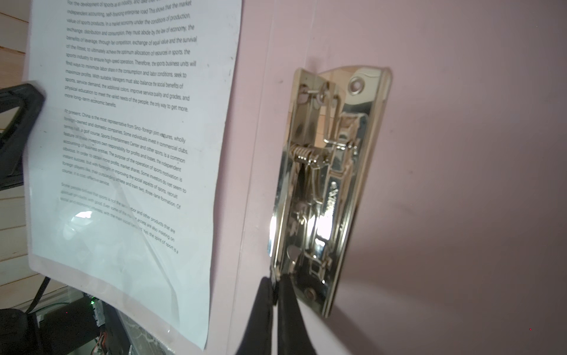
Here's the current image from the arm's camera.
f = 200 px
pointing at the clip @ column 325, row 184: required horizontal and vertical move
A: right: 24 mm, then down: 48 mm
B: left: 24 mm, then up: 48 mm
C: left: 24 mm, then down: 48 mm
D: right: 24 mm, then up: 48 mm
D
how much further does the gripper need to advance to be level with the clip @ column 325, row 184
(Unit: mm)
8 mm
